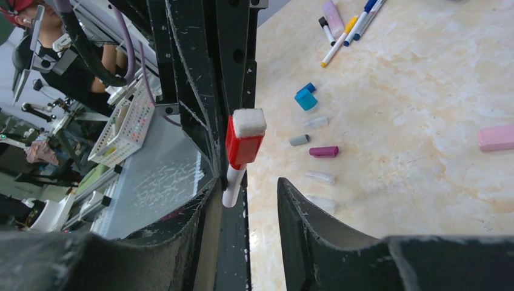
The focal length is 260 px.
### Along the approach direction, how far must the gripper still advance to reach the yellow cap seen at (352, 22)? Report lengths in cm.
about 39.0 cm

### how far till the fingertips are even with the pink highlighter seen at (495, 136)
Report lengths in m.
about 0.079 m

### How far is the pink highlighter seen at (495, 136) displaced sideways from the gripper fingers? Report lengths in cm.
22.2 cm right

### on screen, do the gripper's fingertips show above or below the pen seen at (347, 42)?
below

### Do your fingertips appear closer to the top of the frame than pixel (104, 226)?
yes

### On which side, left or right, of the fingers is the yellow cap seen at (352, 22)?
right

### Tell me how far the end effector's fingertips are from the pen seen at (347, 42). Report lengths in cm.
about 39.9 cm

